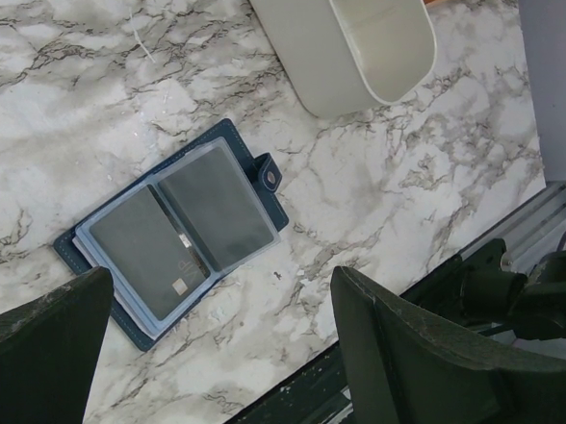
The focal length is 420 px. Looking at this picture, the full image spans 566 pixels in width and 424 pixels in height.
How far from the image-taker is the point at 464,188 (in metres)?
0.547

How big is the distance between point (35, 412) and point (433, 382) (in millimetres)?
83

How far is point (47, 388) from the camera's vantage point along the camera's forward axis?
0.301 feet

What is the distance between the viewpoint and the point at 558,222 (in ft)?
2.316

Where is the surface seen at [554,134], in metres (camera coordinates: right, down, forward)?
(0.422, -0.121, 0.692)

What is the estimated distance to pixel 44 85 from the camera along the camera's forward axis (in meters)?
0.255

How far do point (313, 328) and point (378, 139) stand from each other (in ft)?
0.674

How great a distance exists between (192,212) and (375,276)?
0.230 metres

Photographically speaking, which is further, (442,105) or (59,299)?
(442,105)

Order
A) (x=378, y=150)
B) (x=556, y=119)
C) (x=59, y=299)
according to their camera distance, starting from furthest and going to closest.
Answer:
1. (x=556, y=119)
2. (x=378, y=150)
3. (x=59, y=299)

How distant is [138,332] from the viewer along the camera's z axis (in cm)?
28.6

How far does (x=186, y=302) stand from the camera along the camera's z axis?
30.5 centimetres

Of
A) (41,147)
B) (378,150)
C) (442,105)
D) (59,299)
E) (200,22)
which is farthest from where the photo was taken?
(442,105)

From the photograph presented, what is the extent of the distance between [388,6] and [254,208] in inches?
8.67

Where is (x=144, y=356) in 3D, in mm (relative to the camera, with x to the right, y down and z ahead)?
(-102, 107, 296)

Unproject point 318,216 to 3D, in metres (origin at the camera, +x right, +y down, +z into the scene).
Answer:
(0.032, 0.005, 0.398)

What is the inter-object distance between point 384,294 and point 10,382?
9.0cm

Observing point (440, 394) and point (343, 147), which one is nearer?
point (440, 394)

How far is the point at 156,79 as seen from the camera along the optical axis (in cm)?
30.1

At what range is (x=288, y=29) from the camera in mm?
337

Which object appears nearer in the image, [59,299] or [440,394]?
[440,394]

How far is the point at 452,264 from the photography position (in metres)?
0.528

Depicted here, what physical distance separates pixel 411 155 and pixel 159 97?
11.63 inches
